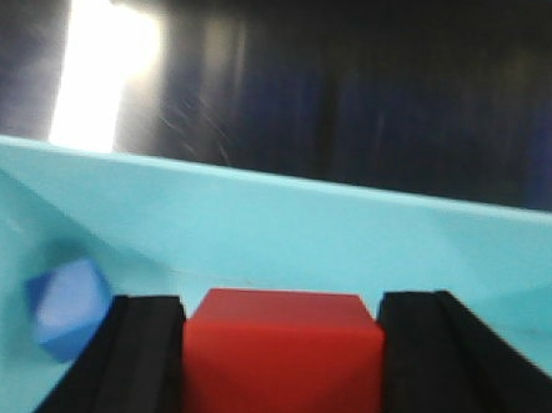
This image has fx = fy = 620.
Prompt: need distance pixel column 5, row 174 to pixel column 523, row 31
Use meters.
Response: 0.360

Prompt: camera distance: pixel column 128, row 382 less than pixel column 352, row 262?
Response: Yep.

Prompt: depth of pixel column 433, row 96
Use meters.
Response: 0.417

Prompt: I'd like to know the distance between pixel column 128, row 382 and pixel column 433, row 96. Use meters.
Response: 0.367

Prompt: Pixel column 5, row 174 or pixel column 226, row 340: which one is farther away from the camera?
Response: pixel column 5, row 174

